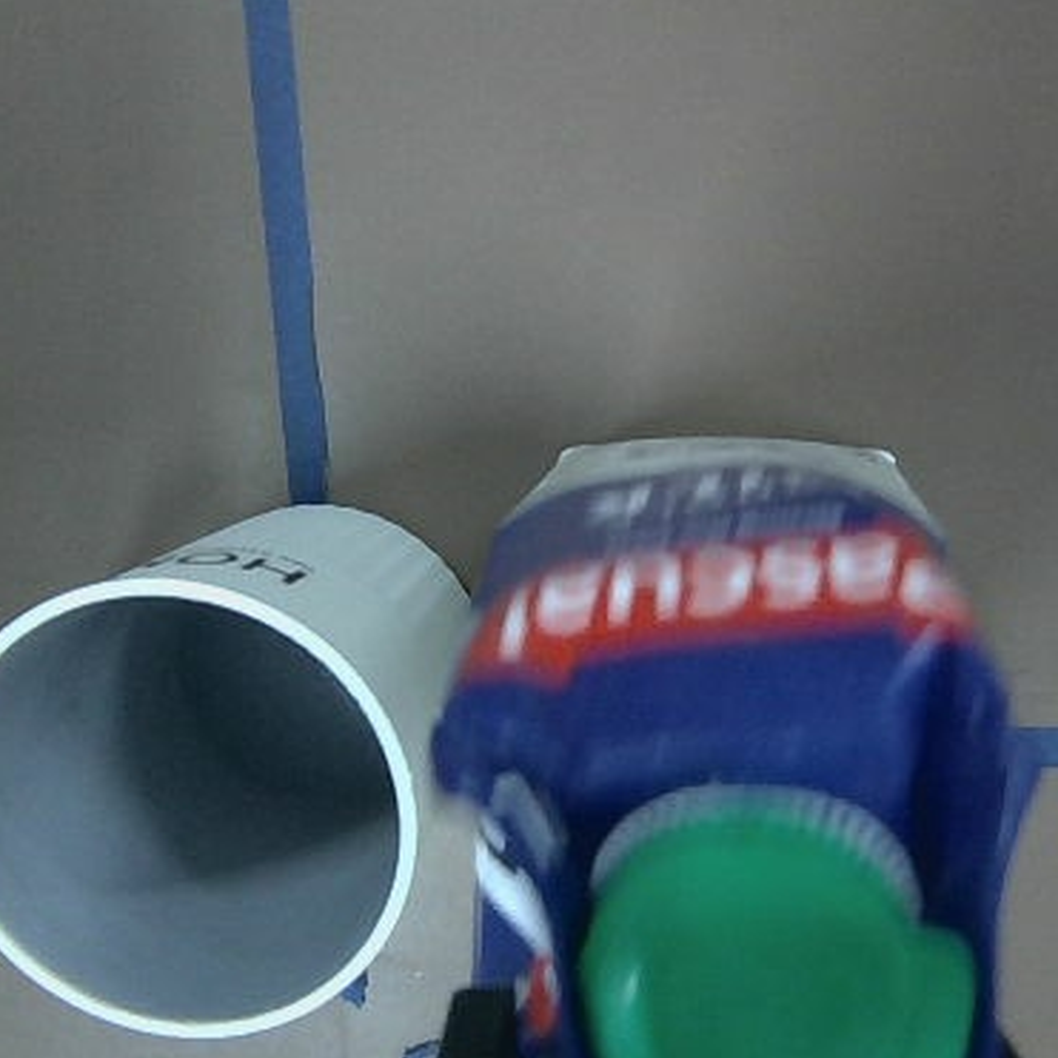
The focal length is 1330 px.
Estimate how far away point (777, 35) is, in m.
0.278
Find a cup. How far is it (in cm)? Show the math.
Position in the image: (166, 788)
Endpoints: (30, 977), (403, 530)
Span in the image = √((403 − 30)² + (977 − 530)²) = 582 px
Real span ≈ 11.7 cm
Distance = focal length × real span / span in the image = 1330 × 11.7 / 582 = 26.7 cm
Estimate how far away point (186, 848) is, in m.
0.285
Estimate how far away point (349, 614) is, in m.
0.239
